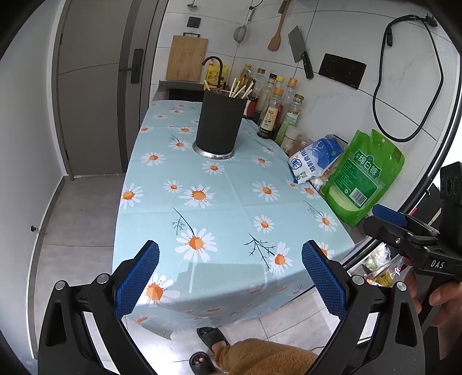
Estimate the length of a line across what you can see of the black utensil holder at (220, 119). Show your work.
Real size ≈ 10.1 cm
Edge pixels: (199, 117), (239, 127)
Size in pixels = √((239 − 199)² + (127 − 117)²) = 41 px
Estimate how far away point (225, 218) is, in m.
0.31
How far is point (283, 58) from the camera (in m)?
0.61
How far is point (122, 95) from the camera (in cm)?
103.0
